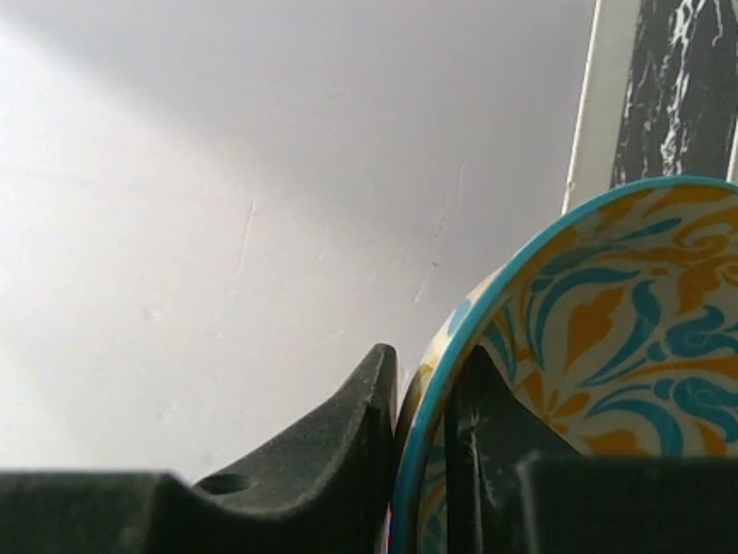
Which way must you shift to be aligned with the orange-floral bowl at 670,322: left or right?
Right
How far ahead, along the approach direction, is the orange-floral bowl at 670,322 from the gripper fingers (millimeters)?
Approximately 15mm
